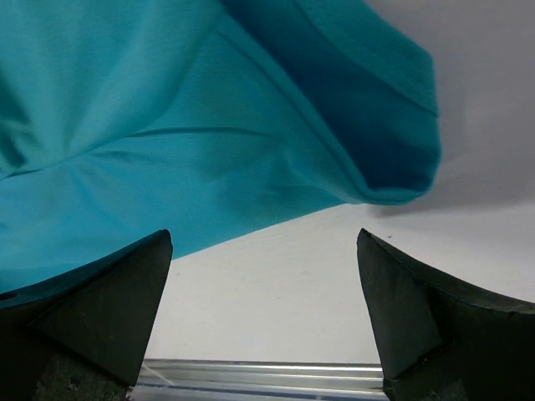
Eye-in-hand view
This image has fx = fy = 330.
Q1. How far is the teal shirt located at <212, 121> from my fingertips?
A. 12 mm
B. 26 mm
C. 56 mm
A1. C

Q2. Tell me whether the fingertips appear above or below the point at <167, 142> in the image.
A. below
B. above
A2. A

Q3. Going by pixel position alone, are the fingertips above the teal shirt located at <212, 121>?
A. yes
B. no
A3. B

